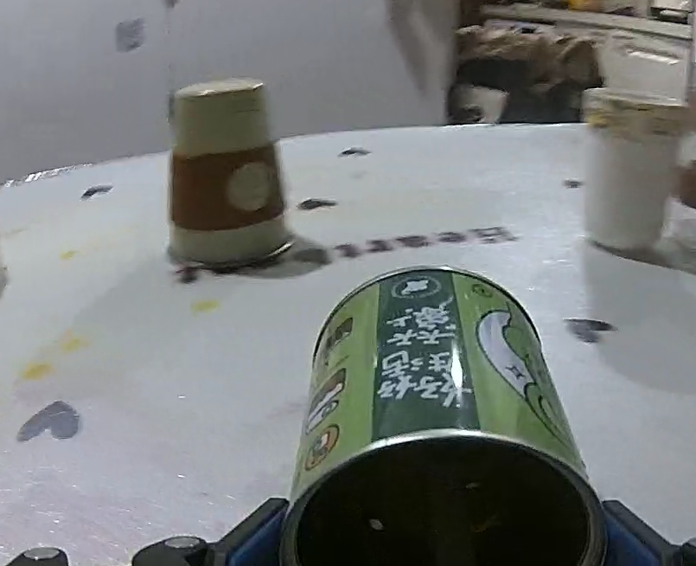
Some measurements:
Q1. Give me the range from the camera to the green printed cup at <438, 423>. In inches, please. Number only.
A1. 4.4

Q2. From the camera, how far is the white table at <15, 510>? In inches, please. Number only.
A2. 7.8

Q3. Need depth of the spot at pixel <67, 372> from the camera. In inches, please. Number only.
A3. 11.0

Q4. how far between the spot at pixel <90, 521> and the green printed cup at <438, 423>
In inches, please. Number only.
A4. 5.6

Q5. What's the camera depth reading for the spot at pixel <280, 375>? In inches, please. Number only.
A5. 10.7

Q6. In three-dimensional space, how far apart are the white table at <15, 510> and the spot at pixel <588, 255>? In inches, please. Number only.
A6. 13.4

